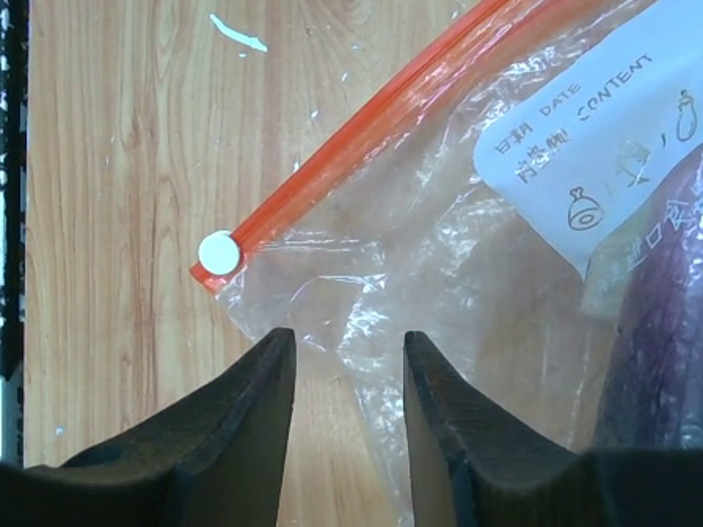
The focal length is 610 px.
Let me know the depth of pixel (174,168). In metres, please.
0.285m
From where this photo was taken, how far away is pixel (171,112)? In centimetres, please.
28.8cm
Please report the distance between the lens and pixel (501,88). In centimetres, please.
18.6cm
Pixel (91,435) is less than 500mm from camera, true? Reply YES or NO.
YES
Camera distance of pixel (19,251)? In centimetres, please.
30.2cm
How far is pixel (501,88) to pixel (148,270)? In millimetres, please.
179mm
